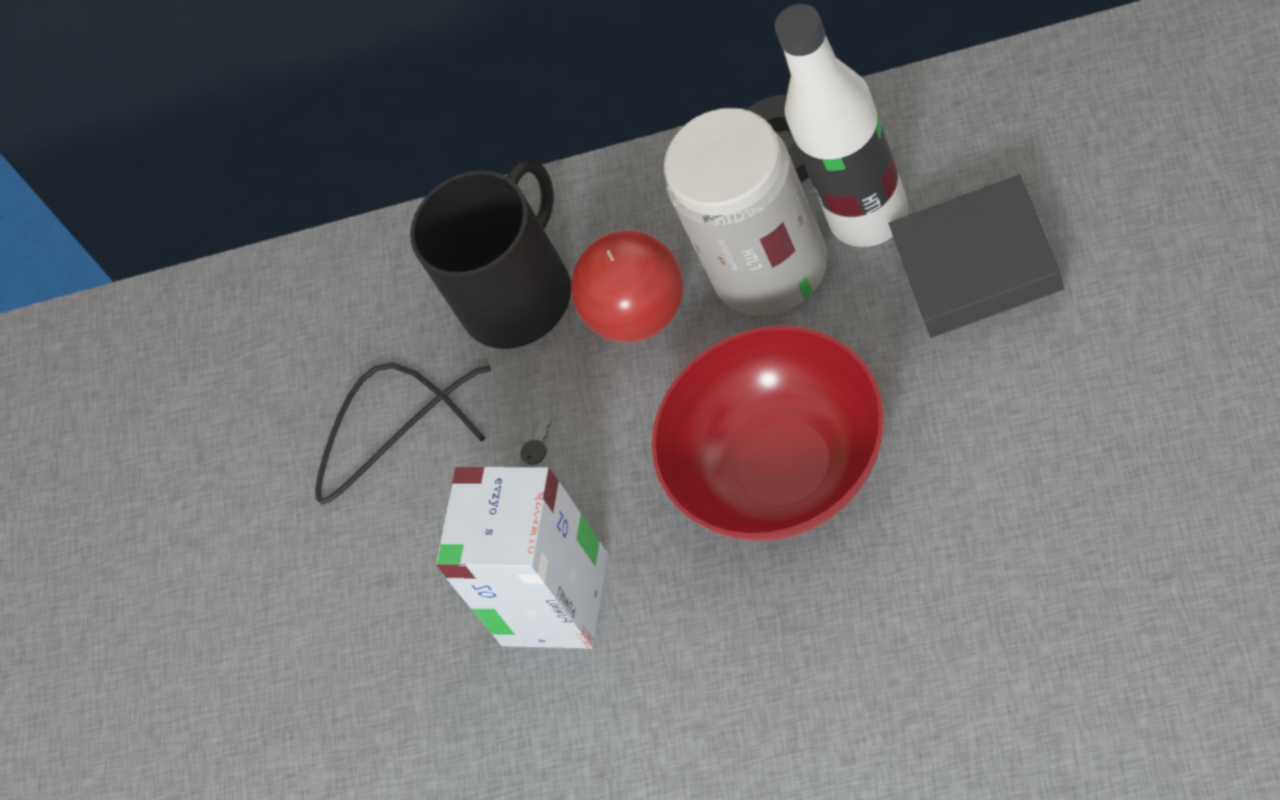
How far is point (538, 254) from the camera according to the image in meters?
1.822

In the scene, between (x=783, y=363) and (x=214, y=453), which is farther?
(x=214, y=453)

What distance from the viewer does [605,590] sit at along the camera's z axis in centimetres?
175.8

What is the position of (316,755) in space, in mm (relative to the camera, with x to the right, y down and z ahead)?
(-225, 248, 1759)

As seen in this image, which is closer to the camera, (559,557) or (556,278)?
(559,557)

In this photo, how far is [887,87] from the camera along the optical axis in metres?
1.897

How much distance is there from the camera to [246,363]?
6.367 ft

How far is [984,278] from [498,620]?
413mm

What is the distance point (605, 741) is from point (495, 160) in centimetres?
84.9

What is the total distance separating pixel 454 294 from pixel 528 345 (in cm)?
8.3

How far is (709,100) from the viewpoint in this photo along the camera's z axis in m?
2.368

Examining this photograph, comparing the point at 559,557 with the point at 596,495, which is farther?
the point at 596,495

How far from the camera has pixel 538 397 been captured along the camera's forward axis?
6.071ft

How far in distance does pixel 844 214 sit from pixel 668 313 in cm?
14.4

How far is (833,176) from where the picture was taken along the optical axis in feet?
5.764

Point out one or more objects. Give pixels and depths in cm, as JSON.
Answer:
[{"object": "jar", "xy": [745, 211], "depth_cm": 171.5}, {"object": "mug", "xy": [479, 236], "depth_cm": 189.5}]

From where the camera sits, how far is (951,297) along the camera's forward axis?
5.788 feet

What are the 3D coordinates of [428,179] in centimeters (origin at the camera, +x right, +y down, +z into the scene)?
(-20.3, -21.1, 242.0)
